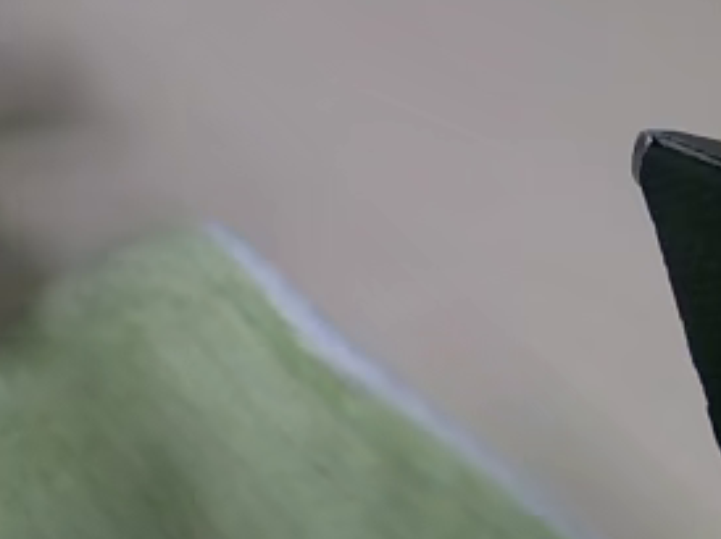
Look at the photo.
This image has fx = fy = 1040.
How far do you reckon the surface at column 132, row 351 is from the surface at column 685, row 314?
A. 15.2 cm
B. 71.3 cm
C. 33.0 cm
A
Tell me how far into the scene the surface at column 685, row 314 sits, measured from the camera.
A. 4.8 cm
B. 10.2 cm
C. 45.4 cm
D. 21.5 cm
B
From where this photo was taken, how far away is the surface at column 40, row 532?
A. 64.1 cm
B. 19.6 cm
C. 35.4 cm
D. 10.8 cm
B
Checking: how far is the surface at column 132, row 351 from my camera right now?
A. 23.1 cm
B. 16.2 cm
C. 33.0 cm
A
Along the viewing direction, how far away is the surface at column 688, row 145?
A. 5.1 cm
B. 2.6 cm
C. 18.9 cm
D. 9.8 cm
D
